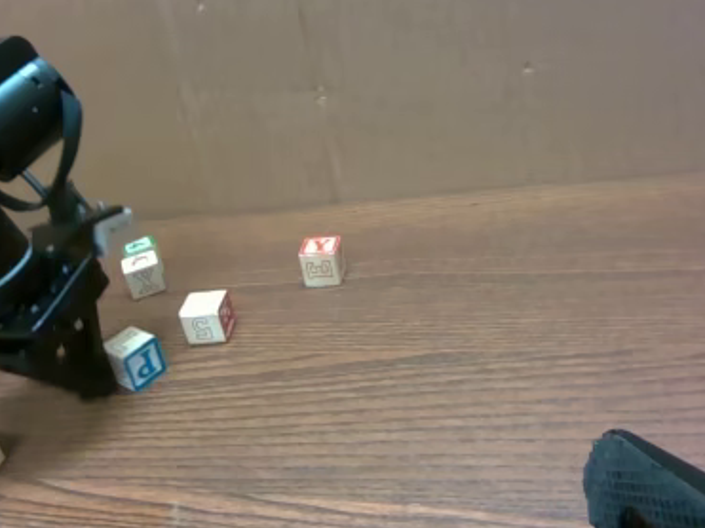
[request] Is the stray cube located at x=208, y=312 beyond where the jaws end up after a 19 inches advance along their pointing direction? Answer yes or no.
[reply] no
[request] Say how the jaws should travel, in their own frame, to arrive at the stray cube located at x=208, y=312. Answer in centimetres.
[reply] left by 6.4 centimetres, down by 16.8 centimetres and forward by 31.2 centimetres
